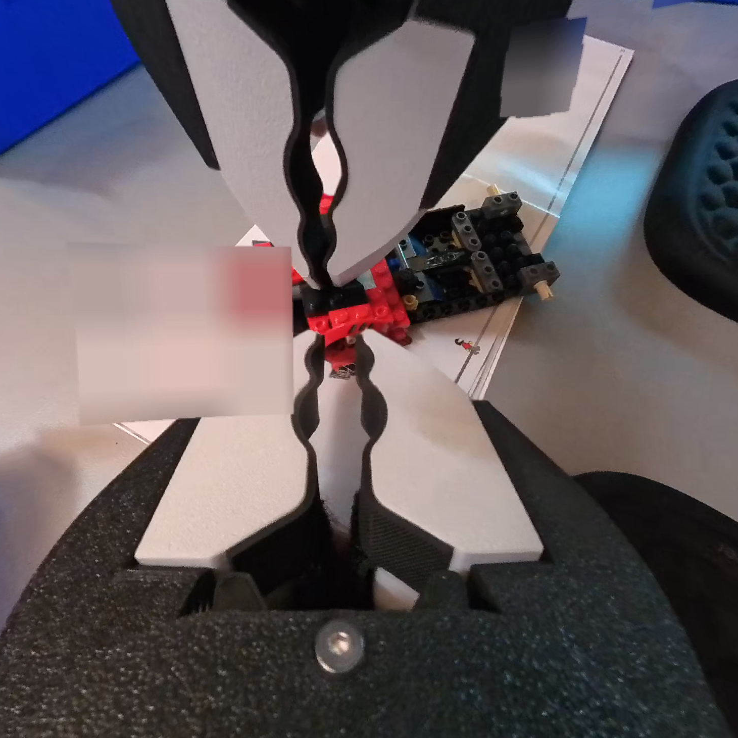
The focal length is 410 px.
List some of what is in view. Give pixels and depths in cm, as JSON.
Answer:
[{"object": "lego car", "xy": [407, 293], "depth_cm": 17.4}, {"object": "instruction sheet", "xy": [555, 204], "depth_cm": 22.1}]

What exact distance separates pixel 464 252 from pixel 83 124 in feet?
0.72

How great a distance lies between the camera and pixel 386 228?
0.12 metres

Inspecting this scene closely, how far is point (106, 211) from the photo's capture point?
0.625ft

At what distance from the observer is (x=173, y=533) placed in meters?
0.07

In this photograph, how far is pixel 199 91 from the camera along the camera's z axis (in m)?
0.09

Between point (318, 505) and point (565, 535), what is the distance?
8.9 centimetres

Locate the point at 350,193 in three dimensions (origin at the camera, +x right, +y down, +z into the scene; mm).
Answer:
(-6, -47, 109)

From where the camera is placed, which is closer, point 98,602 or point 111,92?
point 98,602

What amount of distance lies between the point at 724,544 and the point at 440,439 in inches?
4.68

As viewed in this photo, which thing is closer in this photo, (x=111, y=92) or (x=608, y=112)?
(x=111, y=92)

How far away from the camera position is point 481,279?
0.601ft

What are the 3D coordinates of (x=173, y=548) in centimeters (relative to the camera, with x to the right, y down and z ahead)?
(-3.1, 2.9, 6.3)

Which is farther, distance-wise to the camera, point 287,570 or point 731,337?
point 731,337

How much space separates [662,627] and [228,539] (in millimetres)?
63

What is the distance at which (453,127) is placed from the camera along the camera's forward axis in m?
0.09

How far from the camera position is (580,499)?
75mm

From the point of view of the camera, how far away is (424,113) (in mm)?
88
